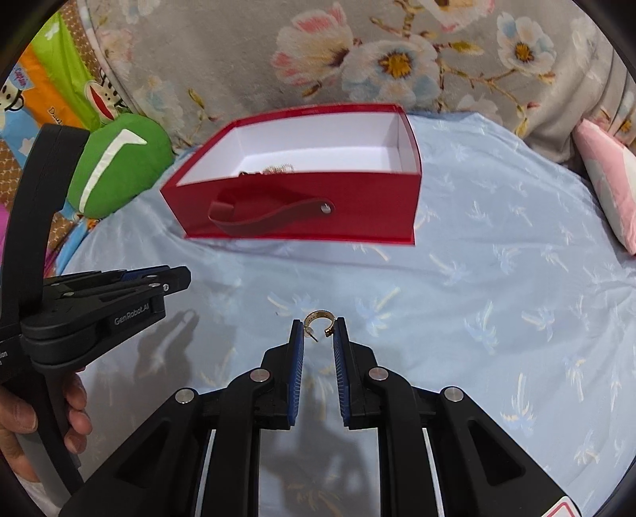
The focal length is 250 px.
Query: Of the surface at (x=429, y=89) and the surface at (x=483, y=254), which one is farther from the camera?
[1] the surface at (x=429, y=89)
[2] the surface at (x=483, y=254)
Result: 1
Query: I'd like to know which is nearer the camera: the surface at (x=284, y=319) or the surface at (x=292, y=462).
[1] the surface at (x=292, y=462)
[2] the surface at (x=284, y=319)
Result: 1
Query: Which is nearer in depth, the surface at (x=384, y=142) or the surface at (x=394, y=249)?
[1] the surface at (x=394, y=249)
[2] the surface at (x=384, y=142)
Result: 1
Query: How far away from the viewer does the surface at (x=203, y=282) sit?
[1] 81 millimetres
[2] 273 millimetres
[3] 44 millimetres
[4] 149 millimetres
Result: 2
